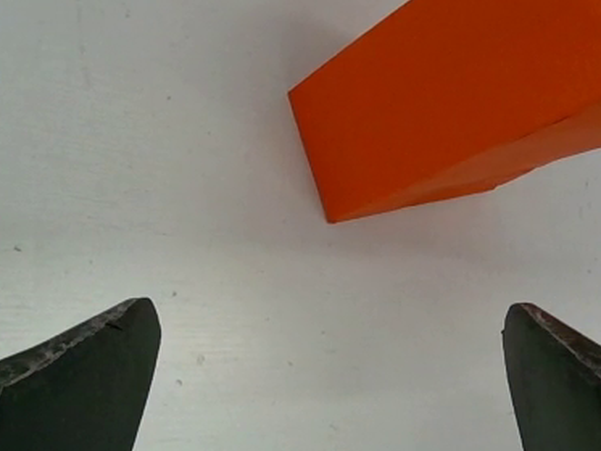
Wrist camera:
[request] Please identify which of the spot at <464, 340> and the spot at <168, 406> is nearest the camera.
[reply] The spot at <168, 406>
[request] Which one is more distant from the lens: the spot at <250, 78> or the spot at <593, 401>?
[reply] The spot at <250, 78>
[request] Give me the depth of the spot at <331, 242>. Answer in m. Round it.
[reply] 0.49 meters
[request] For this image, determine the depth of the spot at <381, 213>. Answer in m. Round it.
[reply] 0.53 meters
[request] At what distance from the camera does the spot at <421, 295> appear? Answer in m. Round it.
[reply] 0.53 meters
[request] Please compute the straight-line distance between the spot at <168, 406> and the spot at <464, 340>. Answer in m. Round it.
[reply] 0.27 meters
